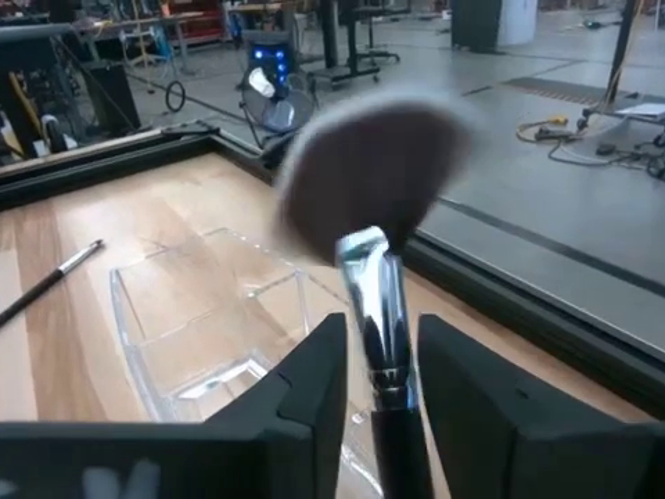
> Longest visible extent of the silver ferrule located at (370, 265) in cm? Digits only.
4.0
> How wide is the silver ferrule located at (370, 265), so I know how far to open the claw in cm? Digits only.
1.1
